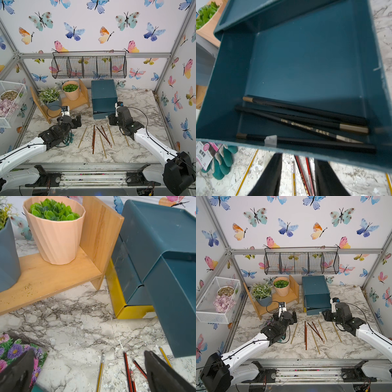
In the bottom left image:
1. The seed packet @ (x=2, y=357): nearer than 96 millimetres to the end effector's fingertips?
no
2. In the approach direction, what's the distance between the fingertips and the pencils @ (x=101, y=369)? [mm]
98 millimetres in the pointing direction.
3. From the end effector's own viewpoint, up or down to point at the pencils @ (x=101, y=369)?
Head down to aim at the pencils @ (x=101, y=369).
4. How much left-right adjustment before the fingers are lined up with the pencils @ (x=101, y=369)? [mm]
That's 29 millimetres right.
